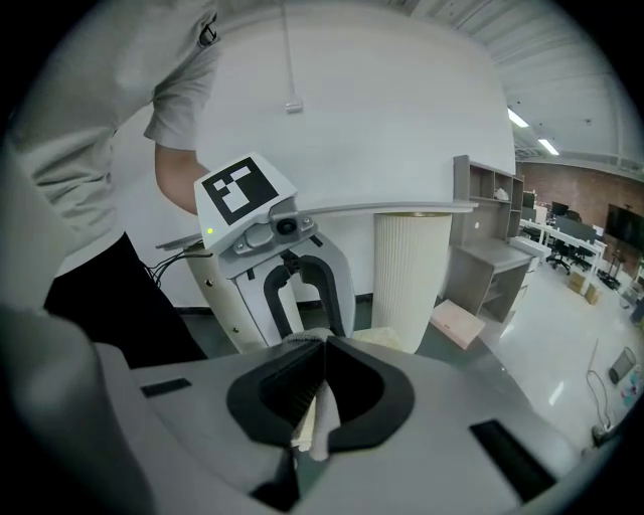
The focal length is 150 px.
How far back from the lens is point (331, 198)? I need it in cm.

84.6cm

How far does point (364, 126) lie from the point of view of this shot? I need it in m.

0.677m

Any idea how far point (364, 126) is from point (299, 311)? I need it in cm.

127.8cm

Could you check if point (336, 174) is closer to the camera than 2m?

Yes

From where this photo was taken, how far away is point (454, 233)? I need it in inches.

34.9in

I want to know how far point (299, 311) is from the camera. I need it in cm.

109.0cm

